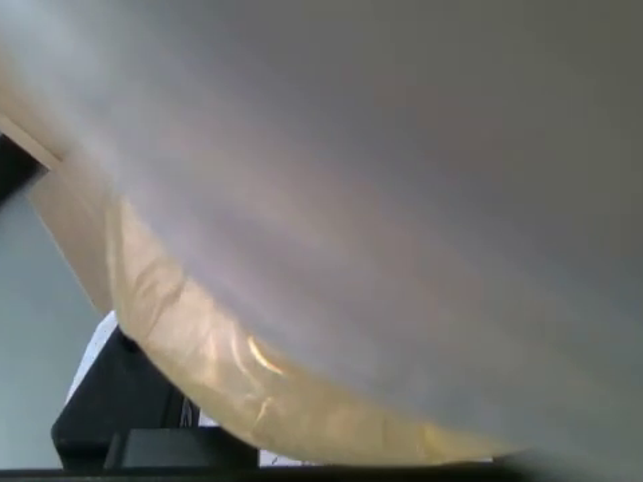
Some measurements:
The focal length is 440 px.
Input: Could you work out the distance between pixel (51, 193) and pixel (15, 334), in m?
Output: 1.148
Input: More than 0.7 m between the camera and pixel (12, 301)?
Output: Yes
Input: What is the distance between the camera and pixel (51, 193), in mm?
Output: 561
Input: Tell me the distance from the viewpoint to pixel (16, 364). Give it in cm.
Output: 134.3
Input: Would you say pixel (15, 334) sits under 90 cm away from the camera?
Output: No
